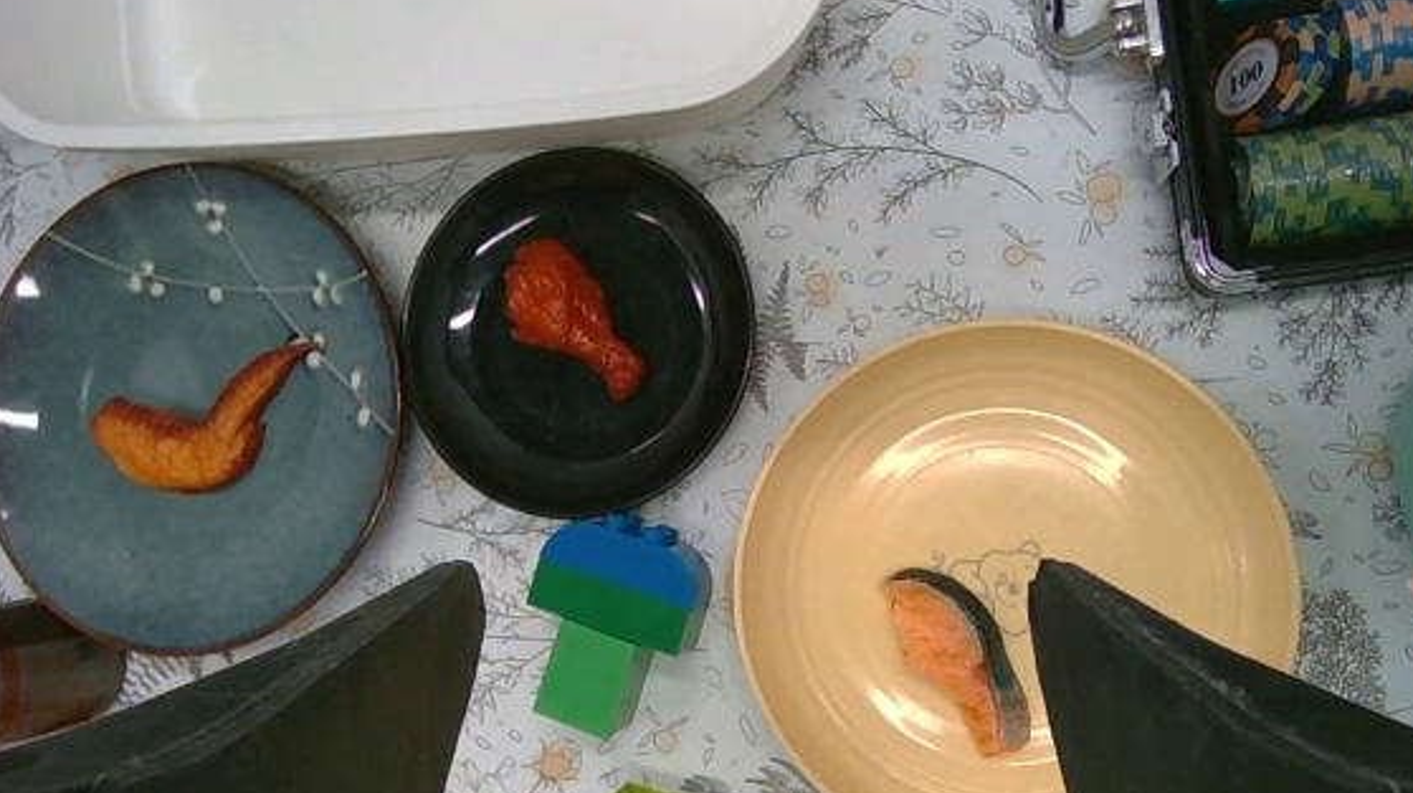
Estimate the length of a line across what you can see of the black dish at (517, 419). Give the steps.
Actual size ≈ 14.6 cm
Edge pixels: (403, 333), (753, 333)
Size in pixels = 753 - 403 = 350 px
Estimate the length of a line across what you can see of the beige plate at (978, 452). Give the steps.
Actual size ≈ 19.7 cm
Edge pixels: (801, 766), (1202, 394)
Size in pixels = √((1202 - 801)² + (766 - 394)²) = 547 px
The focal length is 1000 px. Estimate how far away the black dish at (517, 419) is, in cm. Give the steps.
Distance from the camera = focal length × actual size / size in pixels = 1000 × 14.6 / 350 = 41.7 cm
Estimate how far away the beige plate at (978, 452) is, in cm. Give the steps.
Distance from the camera = focal length × actual size / size in pixels = 1000 × 19.7 / 547 = 36.0 cm
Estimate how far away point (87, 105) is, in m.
0.420
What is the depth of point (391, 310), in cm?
43.5
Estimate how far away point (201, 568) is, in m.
0.433
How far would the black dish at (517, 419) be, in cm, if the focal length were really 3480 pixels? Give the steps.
Distance from the camera = focal length × actual size / size in pixels = 3480 × 14.6 / 350 = 145.2 cm
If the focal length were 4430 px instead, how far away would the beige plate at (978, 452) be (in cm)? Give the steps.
Distance from the camera = focal length × actual size / size in pixels = 4430 × 19.7 / 547 = 159.5 cm
